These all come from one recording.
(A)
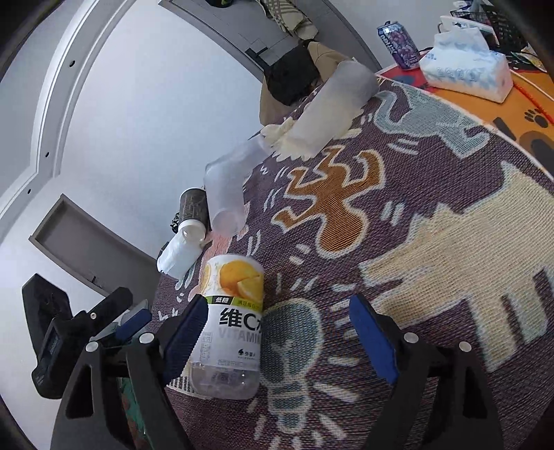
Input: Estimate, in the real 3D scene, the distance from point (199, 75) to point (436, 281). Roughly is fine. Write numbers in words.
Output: One hundred eighty-nine centimetres
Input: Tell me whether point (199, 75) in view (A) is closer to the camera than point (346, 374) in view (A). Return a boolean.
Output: False
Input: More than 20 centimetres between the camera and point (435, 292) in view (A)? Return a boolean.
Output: False
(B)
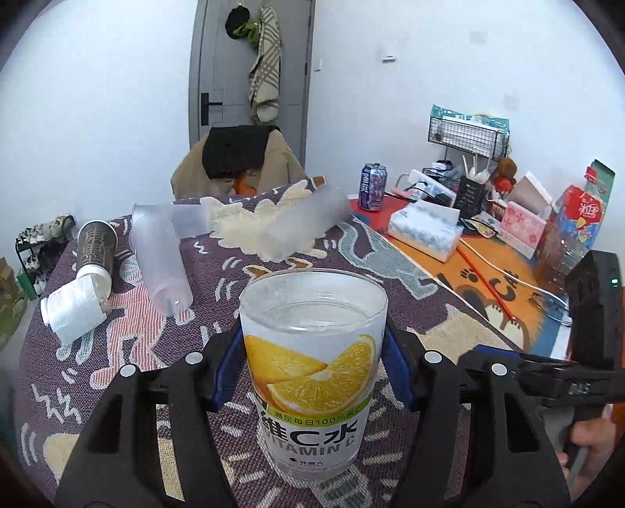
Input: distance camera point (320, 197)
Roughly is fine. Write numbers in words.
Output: Forty-four centimetres
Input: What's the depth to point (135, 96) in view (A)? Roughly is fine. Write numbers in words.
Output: One hundred twenty-six centimetres
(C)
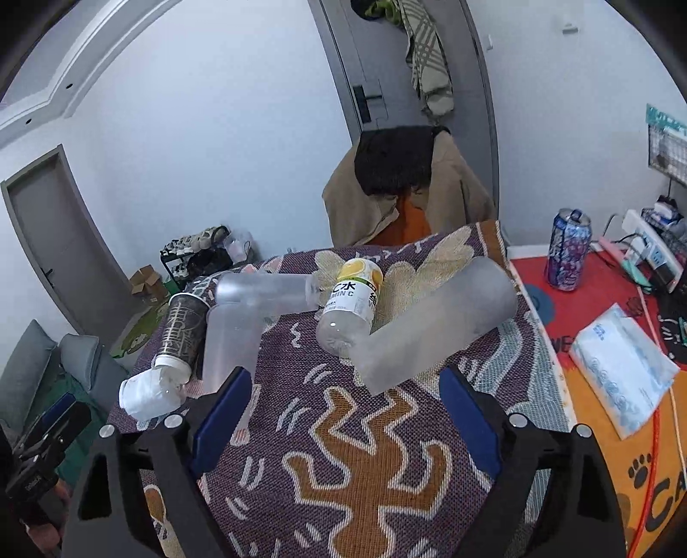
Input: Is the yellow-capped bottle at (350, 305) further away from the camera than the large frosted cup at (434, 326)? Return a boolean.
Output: True
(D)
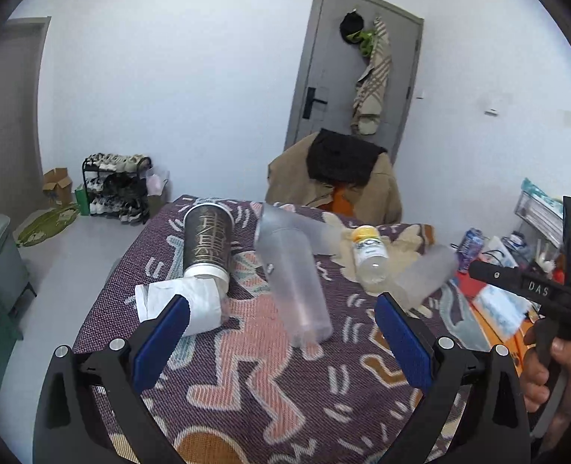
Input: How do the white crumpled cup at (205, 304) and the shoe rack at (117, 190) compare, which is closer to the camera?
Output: The white crumpled cup
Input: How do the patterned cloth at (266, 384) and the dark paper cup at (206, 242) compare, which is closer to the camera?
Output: The patterned cloth
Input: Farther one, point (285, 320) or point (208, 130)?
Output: Point (208, 130)
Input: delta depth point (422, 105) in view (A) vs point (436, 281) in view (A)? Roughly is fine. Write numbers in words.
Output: Nine centimetres
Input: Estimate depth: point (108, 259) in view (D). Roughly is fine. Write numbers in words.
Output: One hundred twenty-one centimetres
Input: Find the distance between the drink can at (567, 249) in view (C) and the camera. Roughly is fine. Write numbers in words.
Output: Twenty-six centimetres
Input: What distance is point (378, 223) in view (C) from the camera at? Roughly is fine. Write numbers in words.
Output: Ninety-two centimetres
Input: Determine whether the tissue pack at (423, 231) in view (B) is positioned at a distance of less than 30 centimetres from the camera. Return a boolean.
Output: False
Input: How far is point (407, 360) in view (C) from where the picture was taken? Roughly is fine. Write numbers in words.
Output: Twenty-seven centimetres
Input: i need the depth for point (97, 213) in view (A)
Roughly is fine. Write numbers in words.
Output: Two hundred thirteen centimetres
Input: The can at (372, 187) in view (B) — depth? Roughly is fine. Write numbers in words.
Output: Fifty-six centimetres
